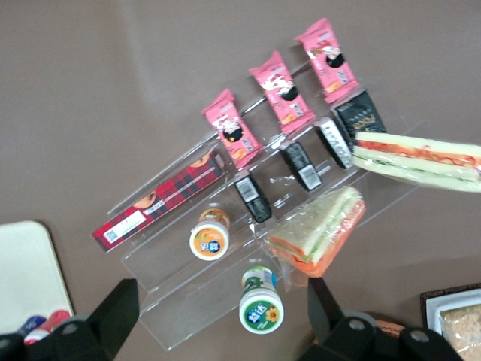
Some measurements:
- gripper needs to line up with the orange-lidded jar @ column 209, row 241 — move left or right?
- Left
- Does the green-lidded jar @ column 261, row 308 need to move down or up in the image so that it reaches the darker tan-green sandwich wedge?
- Up
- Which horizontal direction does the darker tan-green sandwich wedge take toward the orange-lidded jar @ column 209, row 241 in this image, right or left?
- Left
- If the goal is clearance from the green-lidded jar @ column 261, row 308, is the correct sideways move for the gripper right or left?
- Left
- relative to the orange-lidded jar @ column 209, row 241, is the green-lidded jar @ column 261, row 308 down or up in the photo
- Down
